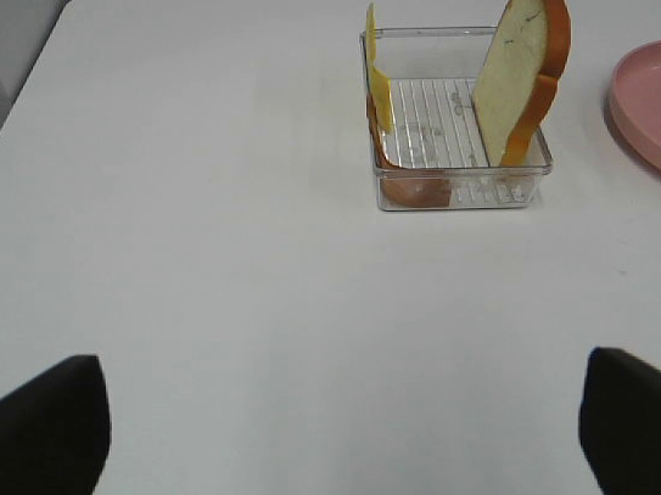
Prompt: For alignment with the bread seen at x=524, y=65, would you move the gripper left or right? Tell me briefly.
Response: Should be right.

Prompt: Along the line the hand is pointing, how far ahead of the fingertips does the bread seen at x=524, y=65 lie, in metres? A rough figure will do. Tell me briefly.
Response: Around 0.36m to go.

